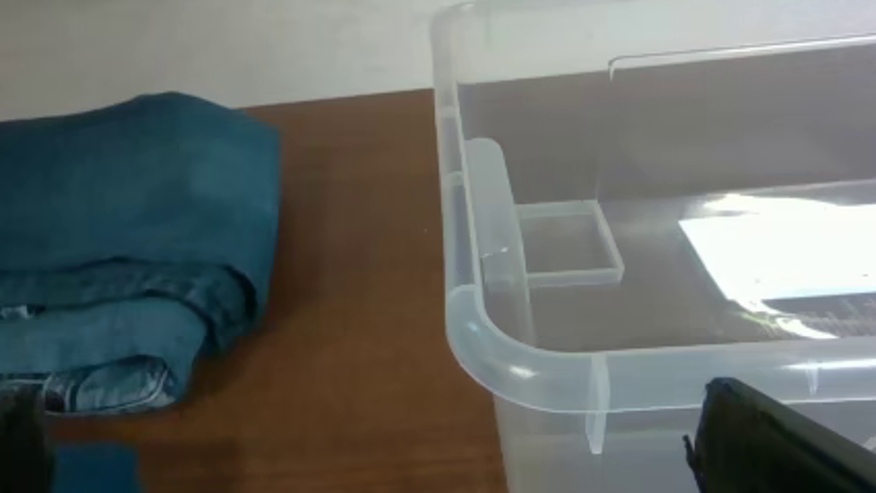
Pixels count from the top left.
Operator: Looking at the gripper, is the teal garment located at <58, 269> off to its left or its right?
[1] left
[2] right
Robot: [1]
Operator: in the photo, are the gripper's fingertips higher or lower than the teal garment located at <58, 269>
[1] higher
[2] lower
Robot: [2]
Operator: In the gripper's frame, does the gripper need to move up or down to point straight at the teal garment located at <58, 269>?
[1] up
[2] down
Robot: [2]
